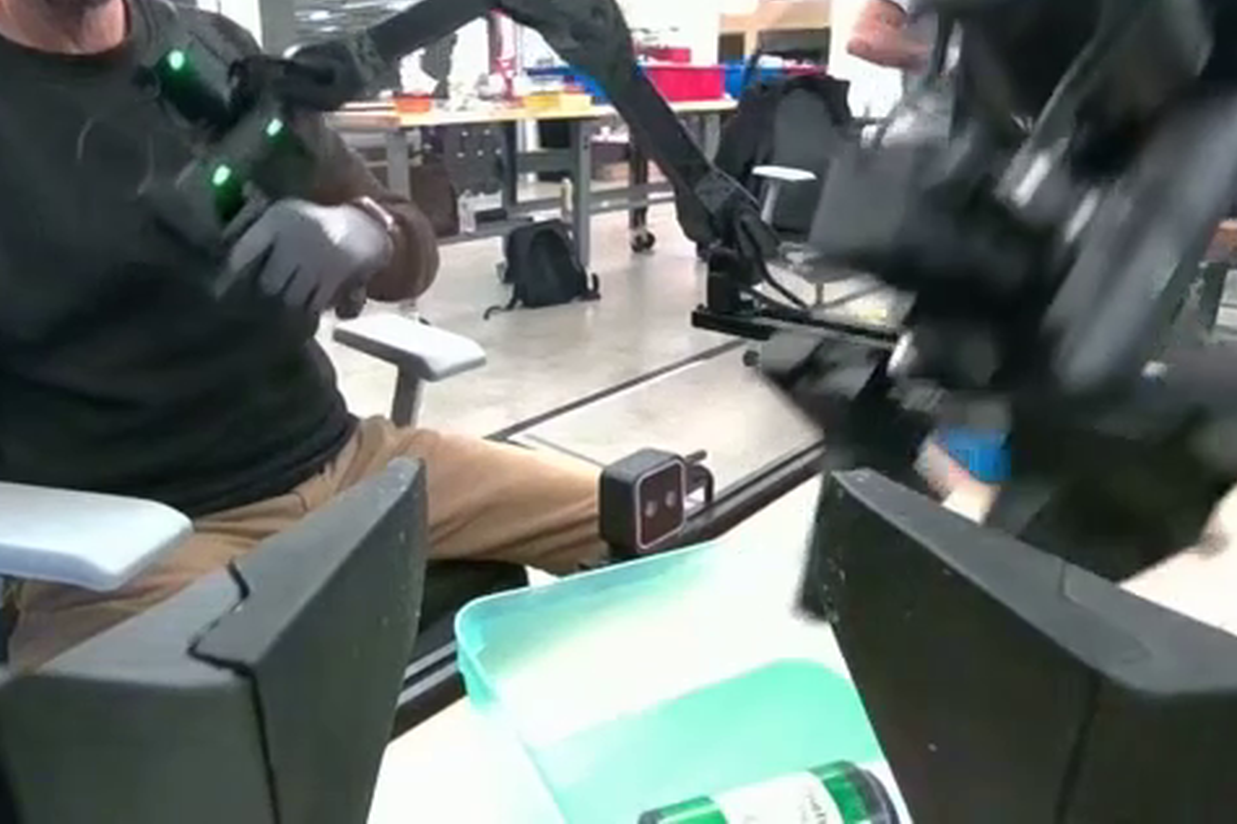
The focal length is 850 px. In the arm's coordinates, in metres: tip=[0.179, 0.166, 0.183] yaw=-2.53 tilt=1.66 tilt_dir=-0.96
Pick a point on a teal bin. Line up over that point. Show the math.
Teal bin: pixel (666, 692)
Where the gripper would land: below the image
Offset right in the image ≈ 0.037 m
Offset up in the image ≈ 0.207 m
Image right, in the arm's axes = (cos(yaw), sin(yaw)) = (cos(-2.53), sin(-2.53)) = (-0.819, -0.574)
Image up, in the arm's axes = (-sin(yaw), cos(yaw)) = (0.574, -0.819)
Move = offset right * image right + offset up * image up = 0.037 * (-0.819, -0.574) + 0.207 * (0.574, -0.819) = (0.089, -0.191) m
New position = tip + move = (0.179, 0.166) + (0.089, -0.191) = (0.268, -0.025) m
Length of the move = sqrt(0.089^2 + (-0.191)^2) = 0.211 m
Lined up to begin with (within 0.02 m)? 0.211 >= 0.02, so no
